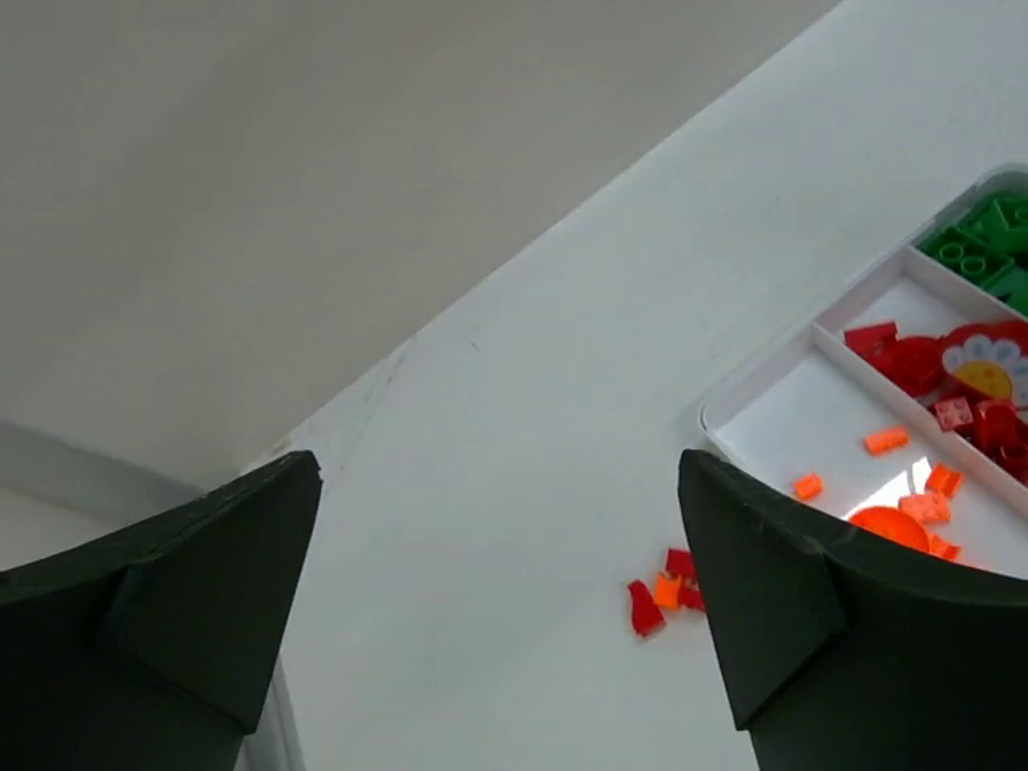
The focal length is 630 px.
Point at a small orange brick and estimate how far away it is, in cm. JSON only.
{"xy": [808, 489], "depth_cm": 40.5}
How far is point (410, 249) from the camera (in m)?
0.569
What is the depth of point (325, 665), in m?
0.518
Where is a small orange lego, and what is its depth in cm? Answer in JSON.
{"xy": [893, 437], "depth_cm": 39.5}
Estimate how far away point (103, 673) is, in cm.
7.3
